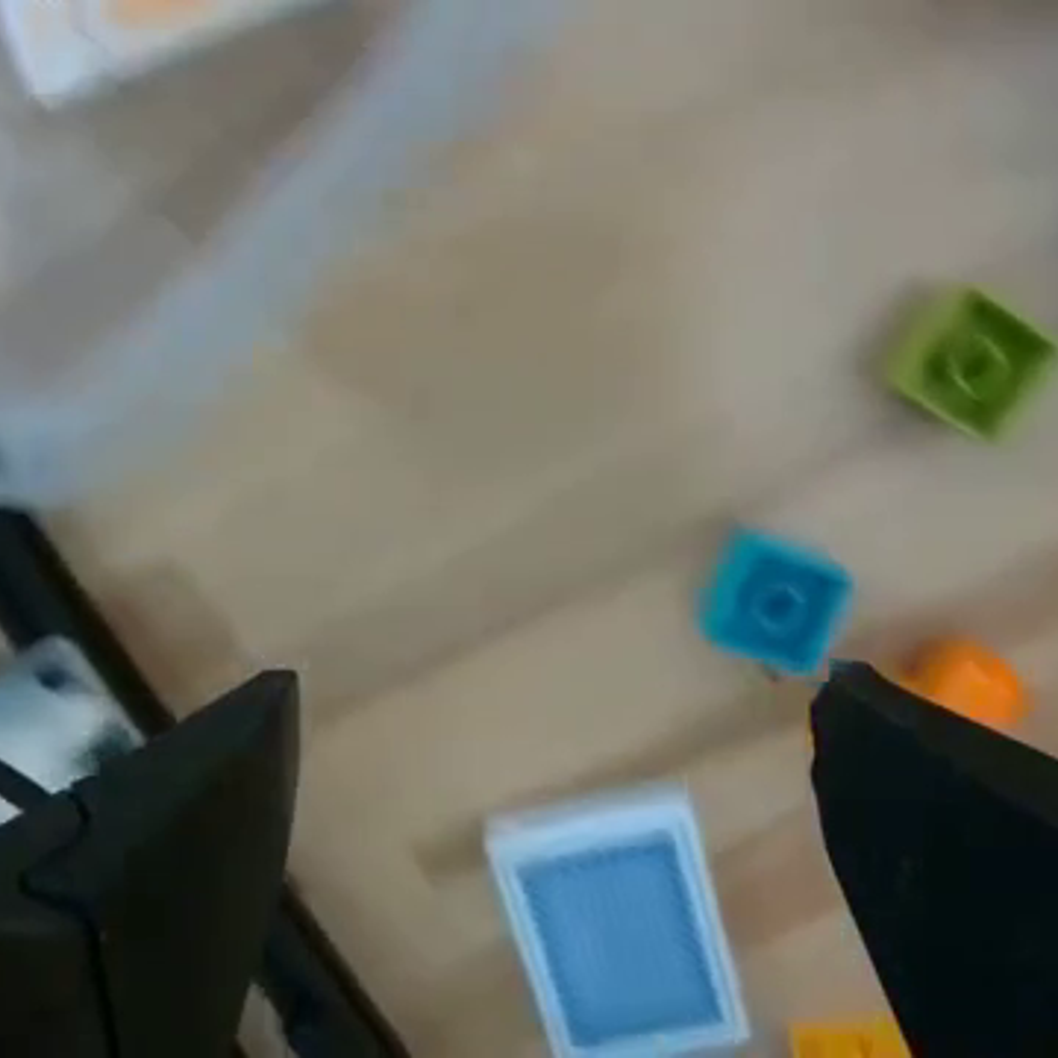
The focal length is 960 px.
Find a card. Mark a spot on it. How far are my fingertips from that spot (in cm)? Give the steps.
Where the fingertips would meet: at (549, 705), depth: about 11.0 cm
Card: at (615, 927), depth: about 30.9 cm
Ahead = object depth - fingertip depth = 30.9 - 11.0 = 19.9 cm
Right of the fingertips: about 4.0 cm
Down from the fingertips: about 10.7 cm
Straight-line distance = sqrt(ahead^2 + right^2 + down^2) = sqrt(19.9^2 + 4.0^2 + 10.7^2) = 22.9 cm
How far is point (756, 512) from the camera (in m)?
0.287
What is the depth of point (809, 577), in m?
0.270
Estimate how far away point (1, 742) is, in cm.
29.8
